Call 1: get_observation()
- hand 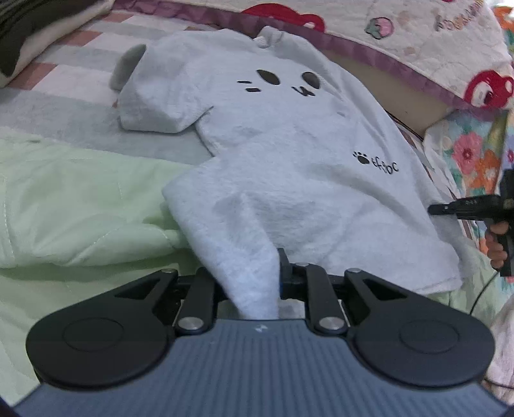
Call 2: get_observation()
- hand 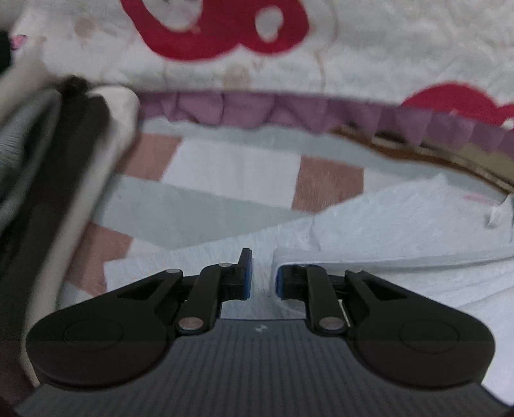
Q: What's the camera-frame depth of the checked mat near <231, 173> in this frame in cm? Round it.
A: 22 centimetres
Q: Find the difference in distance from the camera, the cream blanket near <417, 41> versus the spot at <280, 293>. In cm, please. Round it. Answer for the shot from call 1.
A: 29 centimetres
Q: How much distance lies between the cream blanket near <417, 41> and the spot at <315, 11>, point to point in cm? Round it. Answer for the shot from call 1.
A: 27 centimetres
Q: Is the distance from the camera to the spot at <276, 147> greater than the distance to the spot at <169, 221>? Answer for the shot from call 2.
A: Yep
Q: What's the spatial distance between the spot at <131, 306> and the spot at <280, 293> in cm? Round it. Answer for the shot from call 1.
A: 6 centimetres
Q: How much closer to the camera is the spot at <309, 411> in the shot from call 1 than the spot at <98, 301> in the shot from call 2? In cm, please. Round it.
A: 3 centimetres
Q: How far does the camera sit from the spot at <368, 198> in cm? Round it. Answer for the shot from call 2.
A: 20 centimetres
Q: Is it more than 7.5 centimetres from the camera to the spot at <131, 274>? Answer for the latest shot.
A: Yep
